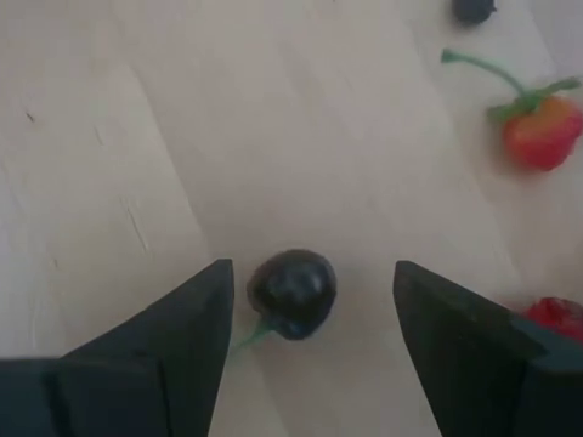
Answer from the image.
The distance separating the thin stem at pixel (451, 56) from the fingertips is 9.6 cm.
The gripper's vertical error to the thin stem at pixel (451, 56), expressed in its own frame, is 6.1 cm up.
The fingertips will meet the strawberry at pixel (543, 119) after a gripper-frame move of 7.2 cm right, 4.2 cm up and 3.3 cm forward.
